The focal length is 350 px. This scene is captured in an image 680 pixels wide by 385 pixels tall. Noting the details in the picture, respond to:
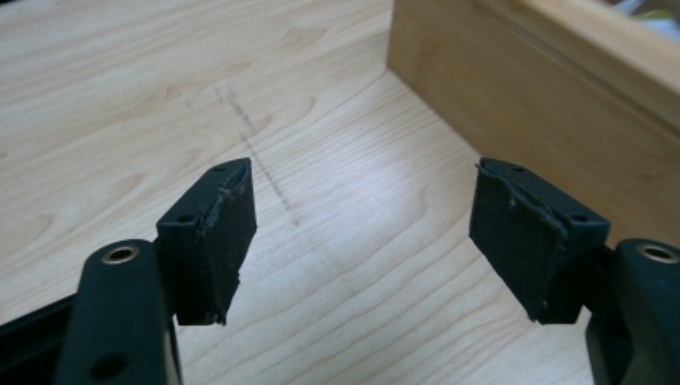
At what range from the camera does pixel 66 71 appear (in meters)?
0.250

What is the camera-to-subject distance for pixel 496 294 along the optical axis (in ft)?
0.533

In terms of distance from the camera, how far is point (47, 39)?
27.0 centimetres

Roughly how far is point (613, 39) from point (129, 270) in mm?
166

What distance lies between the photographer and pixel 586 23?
13.0 centimetres

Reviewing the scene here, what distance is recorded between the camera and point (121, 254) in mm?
72

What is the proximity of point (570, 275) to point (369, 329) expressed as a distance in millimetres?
99

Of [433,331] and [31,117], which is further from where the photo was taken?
[31,117]

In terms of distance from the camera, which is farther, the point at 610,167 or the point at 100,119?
the point at 100,119

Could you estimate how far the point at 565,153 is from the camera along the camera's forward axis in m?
0.157

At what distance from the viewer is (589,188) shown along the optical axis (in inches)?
6.07

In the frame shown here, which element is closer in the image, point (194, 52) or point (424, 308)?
point (424, 308)

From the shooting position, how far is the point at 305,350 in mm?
150

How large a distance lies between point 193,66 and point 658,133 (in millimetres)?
264

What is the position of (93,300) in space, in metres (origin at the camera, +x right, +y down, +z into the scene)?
(-0.042, 0.018, 0.058)

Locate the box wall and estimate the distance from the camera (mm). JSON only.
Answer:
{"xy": [544, 103], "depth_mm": 154}

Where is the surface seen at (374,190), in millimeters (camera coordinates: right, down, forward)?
(19, -2, 194)

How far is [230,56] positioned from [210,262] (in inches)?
8.70
